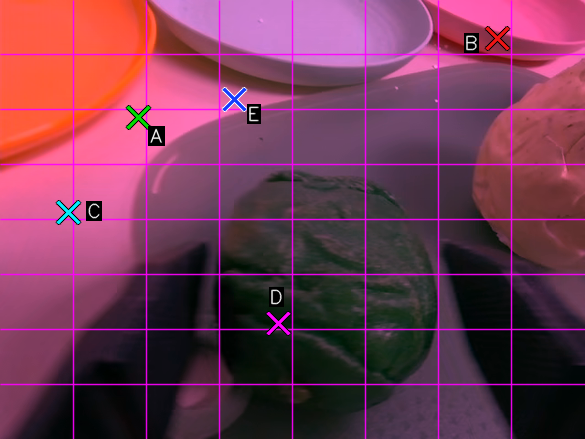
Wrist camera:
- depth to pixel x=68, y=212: 13.1 cm
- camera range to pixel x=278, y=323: 7.4 cm
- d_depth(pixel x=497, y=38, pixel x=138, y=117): 9.0 cm
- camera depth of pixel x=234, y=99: 19.0 cm
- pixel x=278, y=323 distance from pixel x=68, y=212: 10.0 cm
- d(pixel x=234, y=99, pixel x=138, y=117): 4.9 cm
